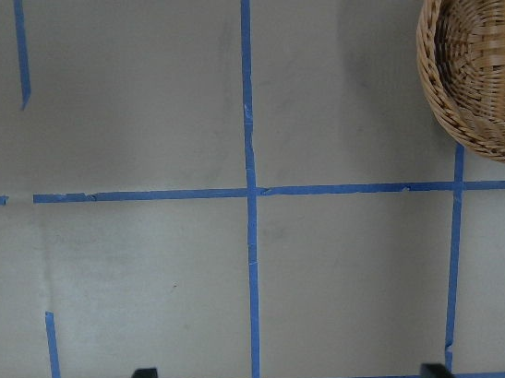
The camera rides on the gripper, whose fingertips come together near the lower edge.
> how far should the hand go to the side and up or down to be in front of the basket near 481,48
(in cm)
Translate 22.6 cm to the right and 20.7 cm up.
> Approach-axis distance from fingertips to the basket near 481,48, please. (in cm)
It's 31.6 cm.
